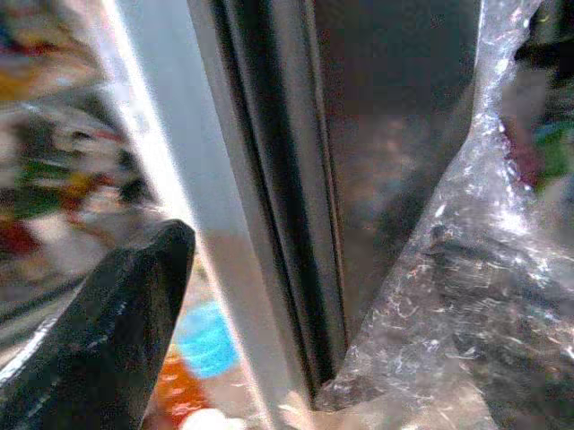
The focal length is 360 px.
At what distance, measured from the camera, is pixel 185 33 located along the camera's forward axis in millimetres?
81

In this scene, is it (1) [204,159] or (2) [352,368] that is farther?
(2) [352,368]

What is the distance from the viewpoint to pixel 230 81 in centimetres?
8.6

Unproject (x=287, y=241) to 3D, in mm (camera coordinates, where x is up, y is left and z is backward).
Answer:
(-9, -1, -108)

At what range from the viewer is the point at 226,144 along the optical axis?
9.3cm

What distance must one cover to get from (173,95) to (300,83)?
0.030 metres

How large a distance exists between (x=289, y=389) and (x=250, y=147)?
0.299 feet

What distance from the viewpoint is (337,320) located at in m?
0.129

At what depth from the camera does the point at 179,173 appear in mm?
94

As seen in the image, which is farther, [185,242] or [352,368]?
[352,368]

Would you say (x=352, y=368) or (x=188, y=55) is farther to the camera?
(x=352, y=368)

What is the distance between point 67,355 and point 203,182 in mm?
52

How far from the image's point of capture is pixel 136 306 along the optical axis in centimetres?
6.8

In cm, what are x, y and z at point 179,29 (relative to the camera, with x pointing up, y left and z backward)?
(4.0, 2.3, -8.0)

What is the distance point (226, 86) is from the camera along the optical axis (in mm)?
86

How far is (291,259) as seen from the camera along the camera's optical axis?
0.366 feet

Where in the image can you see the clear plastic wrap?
(448, 296)
